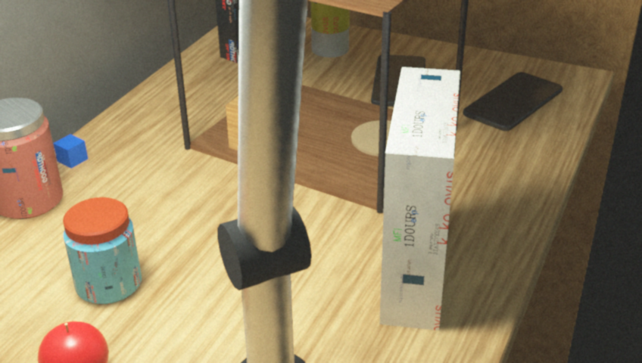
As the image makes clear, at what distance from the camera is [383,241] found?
81.6 cm

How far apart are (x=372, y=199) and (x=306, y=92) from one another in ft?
0.924

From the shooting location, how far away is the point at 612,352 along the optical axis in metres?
2.085

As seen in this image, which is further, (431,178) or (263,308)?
(431,178)

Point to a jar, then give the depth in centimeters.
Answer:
[101, 250], 86.0 centimeters

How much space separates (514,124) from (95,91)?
0.618m

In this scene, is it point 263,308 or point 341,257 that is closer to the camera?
point 263,308

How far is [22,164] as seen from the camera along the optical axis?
0.984m

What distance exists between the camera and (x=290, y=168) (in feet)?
2.020

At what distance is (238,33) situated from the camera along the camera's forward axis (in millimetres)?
1336

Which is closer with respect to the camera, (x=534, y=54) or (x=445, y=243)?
(x=445, y=243)

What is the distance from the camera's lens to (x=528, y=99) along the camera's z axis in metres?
1.239

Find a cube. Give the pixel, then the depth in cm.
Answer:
(70, 151), 110.8 cm

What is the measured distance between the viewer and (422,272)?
0.829 metres

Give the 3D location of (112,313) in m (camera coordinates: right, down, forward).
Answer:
(-0.214, 0.135, 0.894)

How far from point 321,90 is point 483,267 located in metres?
0.434

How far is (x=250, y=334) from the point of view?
0.725 metres

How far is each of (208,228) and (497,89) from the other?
0.499 m

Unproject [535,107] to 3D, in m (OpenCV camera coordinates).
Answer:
(0.301, -0.104, 1.222)
